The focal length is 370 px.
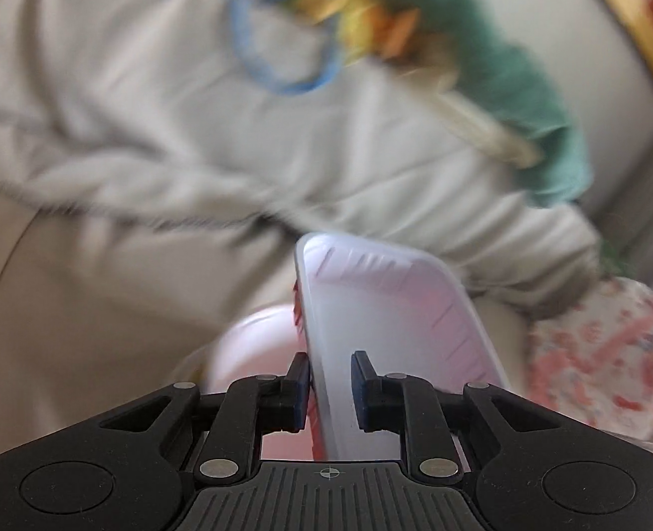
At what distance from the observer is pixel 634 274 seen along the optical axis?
0.823 meters

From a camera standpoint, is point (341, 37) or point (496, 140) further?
point (496, 140)

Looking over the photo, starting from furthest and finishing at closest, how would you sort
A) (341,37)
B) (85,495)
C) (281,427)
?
(341,37) → (281,427) → (85,495)

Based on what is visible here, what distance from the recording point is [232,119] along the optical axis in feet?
1.582

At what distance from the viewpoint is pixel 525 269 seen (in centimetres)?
76.3

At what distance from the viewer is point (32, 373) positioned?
0.784 feet

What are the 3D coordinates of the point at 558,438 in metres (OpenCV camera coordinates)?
(0.049, 0.037, 0.062)

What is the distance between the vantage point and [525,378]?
1.978 feet

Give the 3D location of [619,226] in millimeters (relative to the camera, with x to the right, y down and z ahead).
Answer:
(937, -130, 917)

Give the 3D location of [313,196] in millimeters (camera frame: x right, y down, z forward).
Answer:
(-21, -108, 581)

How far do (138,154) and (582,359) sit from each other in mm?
903

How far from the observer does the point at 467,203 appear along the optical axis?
638 millimetres

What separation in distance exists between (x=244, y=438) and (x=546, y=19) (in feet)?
3.156

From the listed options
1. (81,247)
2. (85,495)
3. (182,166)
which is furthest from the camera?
(182,166)

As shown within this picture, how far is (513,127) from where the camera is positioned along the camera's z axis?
1.729 ft

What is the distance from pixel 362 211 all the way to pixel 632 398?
65.6cm

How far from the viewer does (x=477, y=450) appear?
7.5 cm

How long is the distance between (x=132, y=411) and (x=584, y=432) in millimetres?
105

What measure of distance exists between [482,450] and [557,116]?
23.06 inches

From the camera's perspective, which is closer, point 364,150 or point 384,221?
point 364,150

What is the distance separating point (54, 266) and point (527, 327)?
2.872 feet

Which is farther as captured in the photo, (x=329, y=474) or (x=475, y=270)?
(x=475, y=270)

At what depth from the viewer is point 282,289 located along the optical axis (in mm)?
454
